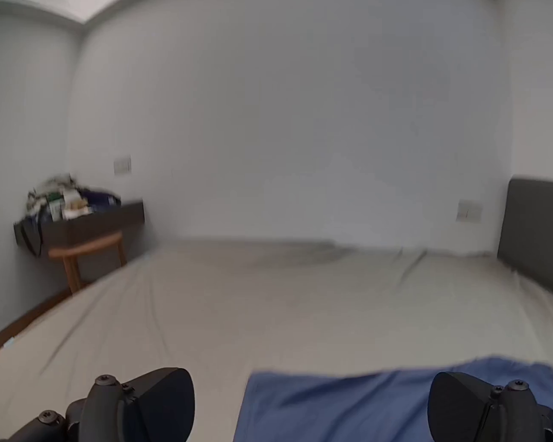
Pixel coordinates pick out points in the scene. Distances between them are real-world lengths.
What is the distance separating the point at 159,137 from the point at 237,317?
4.169 ft

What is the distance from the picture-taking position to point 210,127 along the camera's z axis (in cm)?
132.0

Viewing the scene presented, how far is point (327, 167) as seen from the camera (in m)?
1.232

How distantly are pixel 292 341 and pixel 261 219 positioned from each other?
0.891 meters

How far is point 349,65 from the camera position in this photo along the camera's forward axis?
3.625 ft

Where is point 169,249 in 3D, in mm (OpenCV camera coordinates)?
(-582, 139, 1240)

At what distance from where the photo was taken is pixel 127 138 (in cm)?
144.4

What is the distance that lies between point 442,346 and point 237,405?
1.591 ft

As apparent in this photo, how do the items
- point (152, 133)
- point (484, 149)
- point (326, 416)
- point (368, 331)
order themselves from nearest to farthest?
point (326, 416) → point (368, 331) → point (484, 149) → point (152, 133)

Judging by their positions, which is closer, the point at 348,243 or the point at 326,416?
the point at 326,416

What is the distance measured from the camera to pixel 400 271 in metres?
0.913

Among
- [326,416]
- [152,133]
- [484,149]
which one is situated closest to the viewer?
[326,416]

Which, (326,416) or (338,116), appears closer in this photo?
(326,416)

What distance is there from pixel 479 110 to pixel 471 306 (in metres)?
1.129

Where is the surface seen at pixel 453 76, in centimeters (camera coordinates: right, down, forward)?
(93.3, -87.0, 97.7)

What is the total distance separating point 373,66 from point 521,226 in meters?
1.171

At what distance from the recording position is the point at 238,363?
0.452 metres

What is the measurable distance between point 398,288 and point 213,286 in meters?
0.658

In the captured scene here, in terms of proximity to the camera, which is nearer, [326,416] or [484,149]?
[326,416]

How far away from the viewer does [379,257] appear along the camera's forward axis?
1089mm

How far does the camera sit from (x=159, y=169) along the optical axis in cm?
143.3

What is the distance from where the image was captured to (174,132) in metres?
1.369

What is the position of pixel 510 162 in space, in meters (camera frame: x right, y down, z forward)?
(1.346, -0.419, 0.969)
